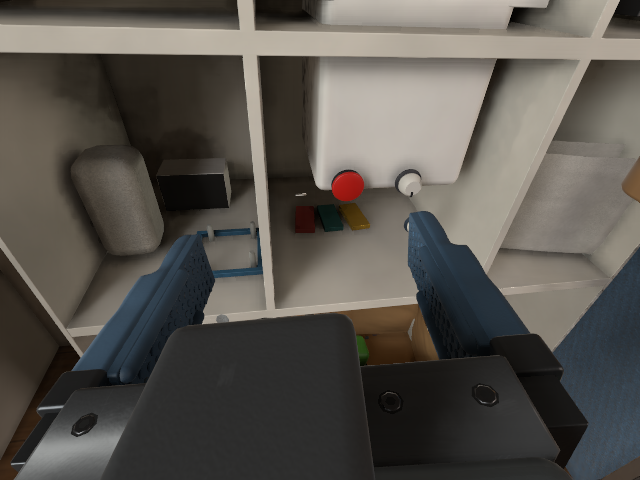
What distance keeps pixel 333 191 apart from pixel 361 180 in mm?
59

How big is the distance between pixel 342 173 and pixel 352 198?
6.0 cm

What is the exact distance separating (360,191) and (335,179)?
59mm

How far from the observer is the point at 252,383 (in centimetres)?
4.6

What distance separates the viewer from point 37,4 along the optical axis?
585mm

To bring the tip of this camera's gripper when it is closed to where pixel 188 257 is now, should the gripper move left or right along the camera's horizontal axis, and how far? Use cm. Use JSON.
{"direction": "left", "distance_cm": 4.9}

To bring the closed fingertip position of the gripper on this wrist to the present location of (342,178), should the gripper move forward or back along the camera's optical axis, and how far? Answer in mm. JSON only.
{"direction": "forward", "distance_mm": 489}

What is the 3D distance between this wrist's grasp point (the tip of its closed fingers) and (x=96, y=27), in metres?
0.45

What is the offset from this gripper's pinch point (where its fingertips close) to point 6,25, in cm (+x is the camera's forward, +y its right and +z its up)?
(23.8, -36.5, 25.8)

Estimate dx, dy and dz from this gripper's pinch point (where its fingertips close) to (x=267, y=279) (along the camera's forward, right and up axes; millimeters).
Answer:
(562, -107, -81)

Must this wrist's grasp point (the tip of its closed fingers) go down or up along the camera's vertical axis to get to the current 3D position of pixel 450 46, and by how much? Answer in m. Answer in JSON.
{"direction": "up", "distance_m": 0.284}

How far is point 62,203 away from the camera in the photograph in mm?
740

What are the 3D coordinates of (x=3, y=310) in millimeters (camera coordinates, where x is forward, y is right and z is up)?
(1401, -1327, -296)

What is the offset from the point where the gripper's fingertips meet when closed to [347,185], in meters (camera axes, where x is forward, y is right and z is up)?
(0.498, 0.060, 0.111)

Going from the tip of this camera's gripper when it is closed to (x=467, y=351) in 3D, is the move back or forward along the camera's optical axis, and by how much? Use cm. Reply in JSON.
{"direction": "back", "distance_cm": 7.1}

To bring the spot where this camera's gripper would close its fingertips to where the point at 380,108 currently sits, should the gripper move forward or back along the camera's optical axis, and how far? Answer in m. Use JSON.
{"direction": "forward", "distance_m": 0.448}

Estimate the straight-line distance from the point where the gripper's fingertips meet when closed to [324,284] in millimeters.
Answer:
705

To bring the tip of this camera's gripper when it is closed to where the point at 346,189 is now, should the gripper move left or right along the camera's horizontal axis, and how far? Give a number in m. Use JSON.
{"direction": "right", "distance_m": 0.059}

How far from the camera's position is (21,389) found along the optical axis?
1.47m

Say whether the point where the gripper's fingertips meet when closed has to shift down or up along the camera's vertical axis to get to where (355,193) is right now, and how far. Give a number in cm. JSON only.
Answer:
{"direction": "up", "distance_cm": 9.7}
